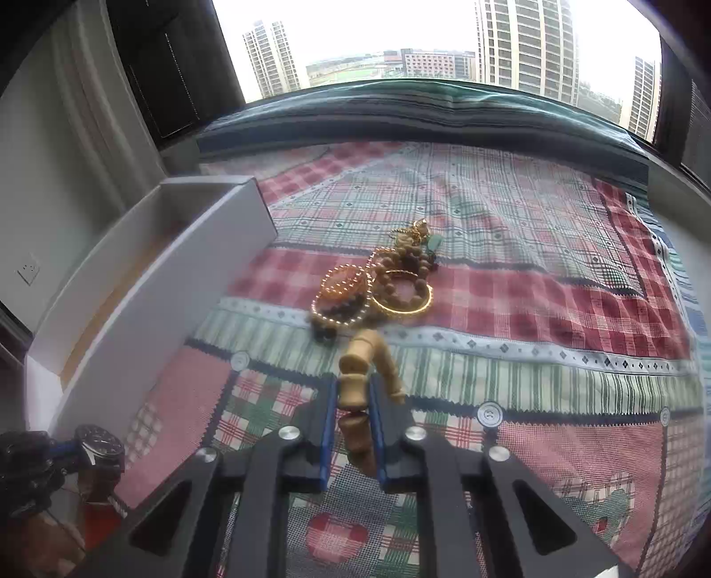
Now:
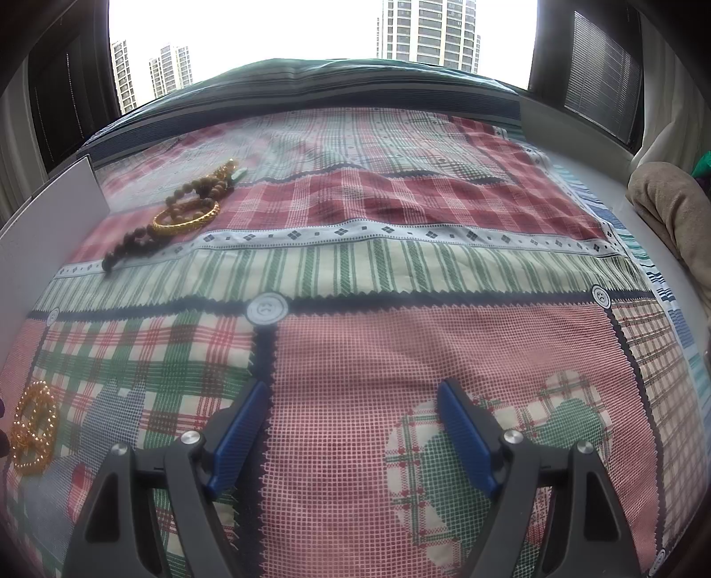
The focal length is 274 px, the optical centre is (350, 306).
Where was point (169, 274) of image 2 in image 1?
[403, 364]
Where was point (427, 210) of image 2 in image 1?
[586, 334]
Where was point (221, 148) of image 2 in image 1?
[391, 182]
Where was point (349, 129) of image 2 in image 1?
[513, 187]
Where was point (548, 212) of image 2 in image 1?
[657, 331]
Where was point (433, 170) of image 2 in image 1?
[590, 276]
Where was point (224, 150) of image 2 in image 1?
[396, 187]
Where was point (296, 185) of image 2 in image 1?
[493, 278]
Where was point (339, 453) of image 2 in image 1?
hidden
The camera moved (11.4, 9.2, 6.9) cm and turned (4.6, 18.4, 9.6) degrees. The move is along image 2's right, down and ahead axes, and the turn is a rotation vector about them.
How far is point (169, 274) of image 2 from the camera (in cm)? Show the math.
In image 1: (403, 364)
Lens distortion: too large to triangulate
Depth ~ 17.0 cm
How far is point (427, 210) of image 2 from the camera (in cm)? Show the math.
In image 1: (586, 334)
Lens distortion: too large to triangulate
Depth ~ 21.0 cm
